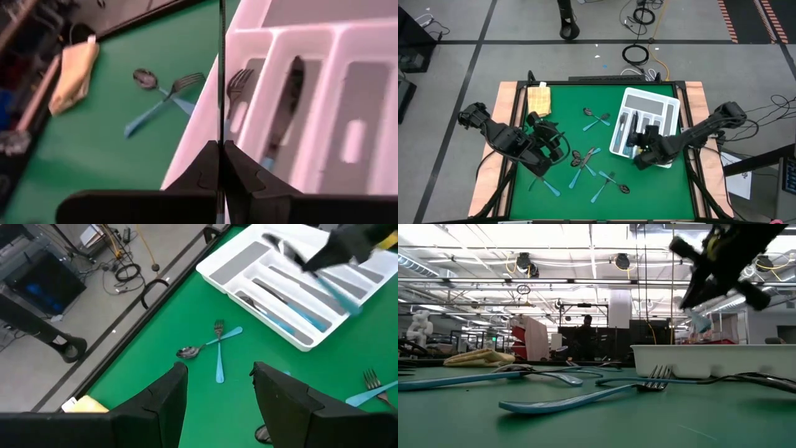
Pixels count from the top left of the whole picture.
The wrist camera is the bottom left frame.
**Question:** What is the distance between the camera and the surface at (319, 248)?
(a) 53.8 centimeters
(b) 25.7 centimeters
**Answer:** a

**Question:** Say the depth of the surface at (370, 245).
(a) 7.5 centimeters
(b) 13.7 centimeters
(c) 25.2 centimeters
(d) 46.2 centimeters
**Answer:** c

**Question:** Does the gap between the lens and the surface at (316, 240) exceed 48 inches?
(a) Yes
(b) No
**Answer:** b

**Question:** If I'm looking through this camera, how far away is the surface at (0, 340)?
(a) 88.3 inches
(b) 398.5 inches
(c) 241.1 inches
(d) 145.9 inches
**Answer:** a

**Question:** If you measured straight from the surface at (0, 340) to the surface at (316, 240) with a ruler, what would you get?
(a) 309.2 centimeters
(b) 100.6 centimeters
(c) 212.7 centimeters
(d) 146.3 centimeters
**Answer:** a

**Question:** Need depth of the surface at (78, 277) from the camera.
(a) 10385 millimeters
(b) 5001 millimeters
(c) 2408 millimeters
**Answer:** c

